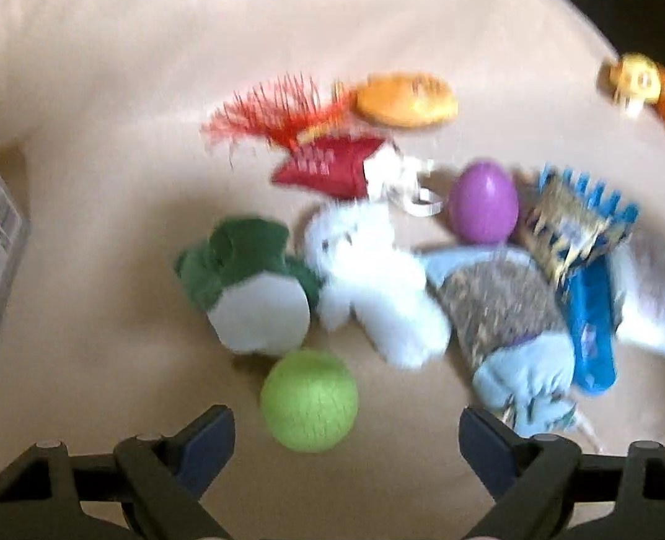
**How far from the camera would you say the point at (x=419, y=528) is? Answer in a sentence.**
That's 19.1 centimeters.

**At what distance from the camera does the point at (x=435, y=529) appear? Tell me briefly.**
About 18.9 centimeters.

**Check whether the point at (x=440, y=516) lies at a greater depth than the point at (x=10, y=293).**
No

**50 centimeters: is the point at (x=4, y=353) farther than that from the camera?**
No

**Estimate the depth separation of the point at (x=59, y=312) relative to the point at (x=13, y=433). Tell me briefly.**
Something like 5.1 centimeters.

